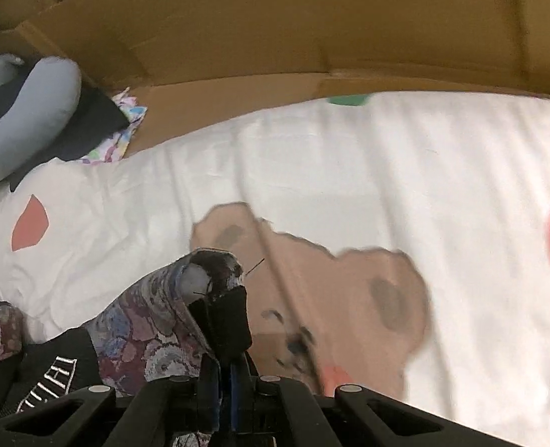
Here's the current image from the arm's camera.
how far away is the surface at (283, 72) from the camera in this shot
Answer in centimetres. Around 41.6cm.
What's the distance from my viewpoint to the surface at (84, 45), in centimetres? Around 46.2cm.
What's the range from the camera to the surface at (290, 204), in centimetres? Around 29.4cm.
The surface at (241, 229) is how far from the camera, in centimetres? Around 30.2cm.
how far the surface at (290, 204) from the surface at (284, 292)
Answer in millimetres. Around 72mm.
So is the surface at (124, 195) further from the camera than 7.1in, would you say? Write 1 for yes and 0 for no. 1
